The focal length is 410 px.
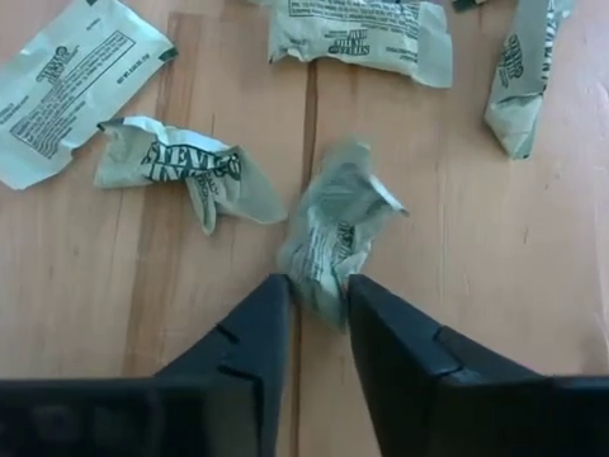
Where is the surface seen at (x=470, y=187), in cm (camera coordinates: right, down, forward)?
(4.8, -1.2, 12.3)

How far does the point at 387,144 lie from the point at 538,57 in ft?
0.154

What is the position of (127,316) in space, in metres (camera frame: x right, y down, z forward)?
(-0.046, 0.023, 0.105)

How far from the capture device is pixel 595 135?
0.131 m

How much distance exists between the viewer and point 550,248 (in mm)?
122

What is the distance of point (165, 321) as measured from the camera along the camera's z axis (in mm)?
106

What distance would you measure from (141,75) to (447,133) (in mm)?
91

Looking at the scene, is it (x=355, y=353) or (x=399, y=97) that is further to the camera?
(x=399, y=97)

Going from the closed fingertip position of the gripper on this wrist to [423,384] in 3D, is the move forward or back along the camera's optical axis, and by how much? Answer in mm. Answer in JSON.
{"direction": "back", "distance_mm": 42}

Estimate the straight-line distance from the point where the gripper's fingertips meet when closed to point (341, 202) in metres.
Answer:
0.025

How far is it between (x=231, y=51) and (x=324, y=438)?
0.366 feet

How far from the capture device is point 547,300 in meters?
0.119

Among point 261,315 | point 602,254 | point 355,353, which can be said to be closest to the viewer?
point 261,315

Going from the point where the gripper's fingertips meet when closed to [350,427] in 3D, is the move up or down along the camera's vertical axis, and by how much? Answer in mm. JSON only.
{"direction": "down", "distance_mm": 33}

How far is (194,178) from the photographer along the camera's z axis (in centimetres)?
10.8

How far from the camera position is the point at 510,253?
120 mm

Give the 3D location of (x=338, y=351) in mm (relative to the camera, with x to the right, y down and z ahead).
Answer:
(9, 32, 110)

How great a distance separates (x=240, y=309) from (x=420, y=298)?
0.055 meters

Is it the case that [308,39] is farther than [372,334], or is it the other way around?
[308,39]

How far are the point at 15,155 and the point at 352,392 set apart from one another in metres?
0.110

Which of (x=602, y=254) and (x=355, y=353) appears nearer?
(x=355, y=353)

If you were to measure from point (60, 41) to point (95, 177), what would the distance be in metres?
0.045

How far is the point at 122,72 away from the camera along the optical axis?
0.116m

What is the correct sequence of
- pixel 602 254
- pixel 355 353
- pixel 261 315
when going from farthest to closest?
pixel 602 254 > pixel 355 353 > pixel 261 315

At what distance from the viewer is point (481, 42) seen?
13.4 centimetres

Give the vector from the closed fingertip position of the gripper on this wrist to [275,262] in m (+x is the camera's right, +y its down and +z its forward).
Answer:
(-0.014, -0.009, 0.002)

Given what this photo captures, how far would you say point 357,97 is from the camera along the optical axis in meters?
0.125
